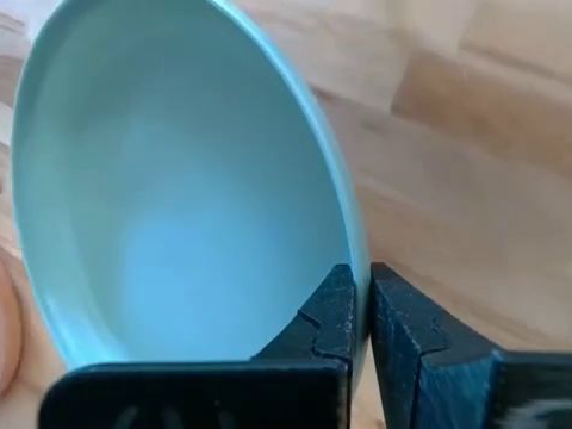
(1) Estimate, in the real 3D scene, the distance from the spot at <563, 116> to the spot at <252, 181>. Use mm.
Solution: 166mm
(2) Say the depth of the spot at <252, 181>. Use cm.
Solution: 13.7cm
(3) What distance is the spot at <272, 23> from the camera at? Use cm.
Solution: 24.4cm
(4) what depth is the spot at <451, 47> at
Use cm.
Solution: 20.3cm
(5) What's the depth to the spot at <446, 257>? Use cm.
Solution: 21.3cm
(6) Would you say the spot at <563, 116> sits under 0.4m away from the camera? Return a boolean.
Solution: true
